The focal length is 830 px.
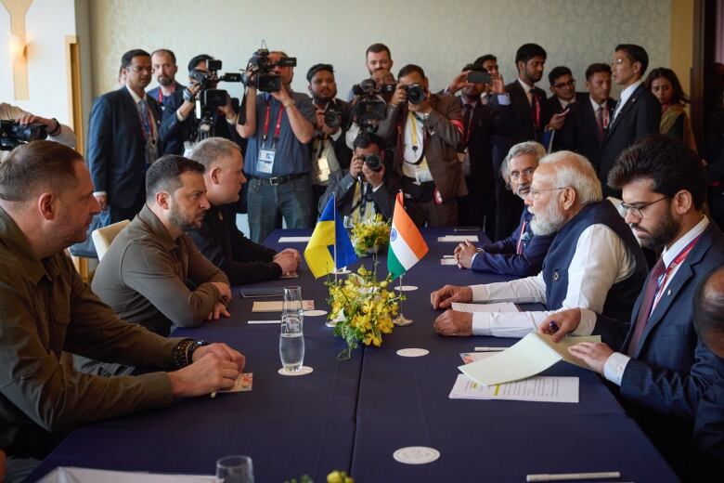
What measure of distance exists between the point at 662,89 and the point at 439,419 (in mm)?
5716

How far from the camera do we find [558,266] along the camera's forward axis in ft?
10.0

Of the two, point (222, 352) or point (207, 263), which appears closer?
point (222, 352)

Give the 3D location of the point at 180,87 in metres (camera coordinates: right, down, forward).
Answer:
(-1.55, -1.31, 7.13)

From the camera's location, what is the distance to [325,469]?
1.63 metres

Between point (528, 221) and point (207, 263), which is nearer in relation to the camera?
point (207, 263)

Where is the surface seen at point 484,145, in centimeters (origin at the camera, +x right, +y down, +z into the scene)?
(100, -79, 683)

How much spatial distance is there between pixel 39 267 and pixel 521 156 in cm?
275

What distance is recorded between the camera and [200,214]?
322 centimetres

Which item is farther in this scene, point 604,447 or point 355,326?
point 355,326

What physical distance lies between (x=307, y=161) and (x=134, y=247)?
3.36 meters

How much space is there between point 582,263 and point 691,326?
688 millimetres

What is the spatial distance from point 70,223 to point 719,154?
5.31 m

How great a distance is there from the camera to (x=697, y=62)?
7805 mm

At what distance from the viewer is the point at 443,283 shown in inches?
142

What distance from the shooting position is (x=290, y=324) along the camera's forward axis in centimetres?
225

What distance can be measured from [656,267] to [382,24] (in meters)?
6.04

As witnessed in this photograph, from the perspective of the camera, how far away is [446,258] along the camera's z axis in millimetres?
4281

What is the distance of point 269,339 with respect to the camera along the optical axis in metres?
2.66

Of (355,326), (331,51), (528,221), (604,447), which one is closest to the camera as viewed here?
(604,447)

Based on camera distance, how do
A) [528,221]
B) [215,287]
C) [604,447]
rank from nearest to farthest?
[604,447] → [215,287] → [528,221]

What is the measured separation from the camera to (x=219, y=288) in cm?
313

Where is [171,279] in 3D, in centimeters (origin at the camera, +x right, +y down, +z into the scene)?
(-67, 13, 292)
